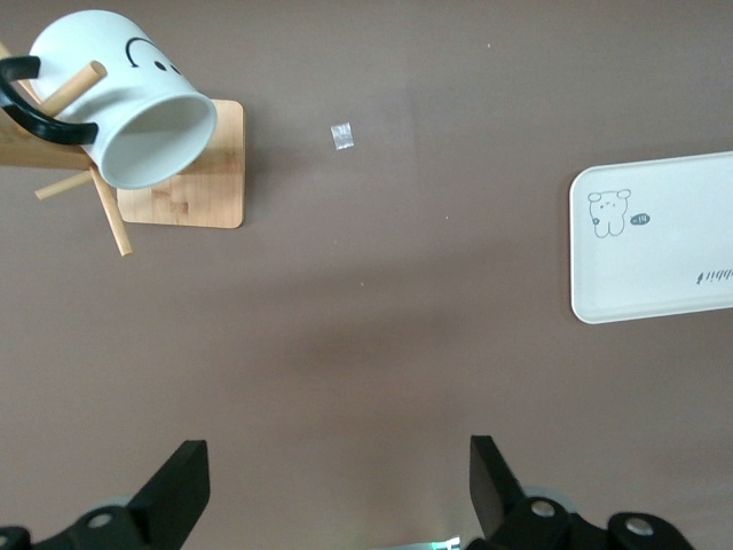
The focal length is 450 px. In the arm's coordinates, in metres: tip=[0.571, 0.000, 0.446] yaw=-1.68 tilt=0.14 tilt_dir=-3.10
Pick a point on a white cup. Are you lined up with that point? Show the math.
White cup: at (141, 140)
Going straight down, the gripper lands at: (355, 250)
Error right in the picture ≈ -0.153 m
Error up in the picture ≈ 0.127 m
Picture right, in the arm's axes = (cos(yaw), sin(yaw)) = (cos(-1.68), sin(-1.68)) = (-0.109, -0.994)
Picture up, in the arm's axes = (-sin(yaw), cos(yaw)) = (0.994, -0.109)
Move = error right × picture right + error up × picture up = -0.153 × (-0.109, -0.994) + 0.127 × (0.994, -0.109) = (0.143, 0.138) m
New position = tip + move = (0.571, 0.000) + (0.143, 0.138) = (0.714, 0.138) m
Length of the move = √(0.143² + 0.138²) = 0.199 m
Lined up (within 0.02 m)? 0.199 ≥ 0.02, so no
